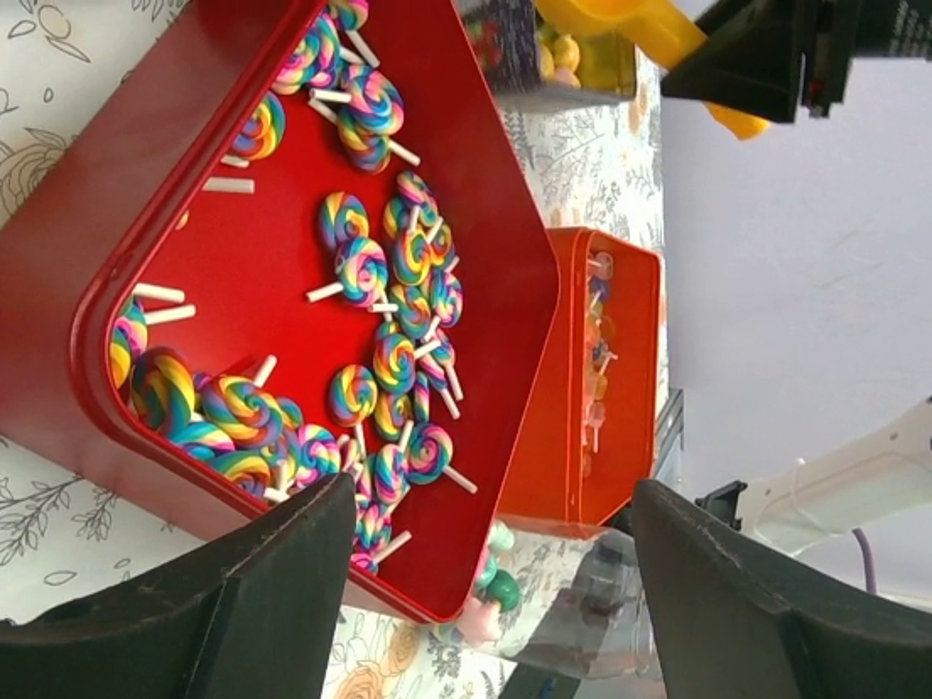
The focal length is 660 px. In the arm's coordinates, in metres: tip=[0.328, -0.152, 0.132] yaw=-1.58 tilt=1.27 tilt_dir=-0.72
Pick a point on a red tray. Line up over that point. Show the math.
Red tray: pixel (51, 282)
Going straight down, the gripper lands at: (205, 464)
Error right in the image ≈ -0.049 m
Error up in the image ≈ 0.045 m
Image right, in the arm's axes = (cos(yaw), sin(yaw)) = (cos(-1.58), sin(-1.58)) = (-0.009, -1.000)
Image up, in the arm's axes = (-sin(yaw), cos(yaw)) = (1.000, -0.009)
Move = error right · image right + error up · image up = -0.049 · (-0.009, -1.000) + 0.045 · (1.000, -0.009) = (0.045, 0.049) m
New position = tip + move = (0.328, -0.152) + (0.045, 0.049) = (0.373, -0.103) m
Length of the move = √(0.045² + 0.049²) = 0.067 m
Lined up before the move (within 0.02 m)? 0.067 ≥ 0.02, so no
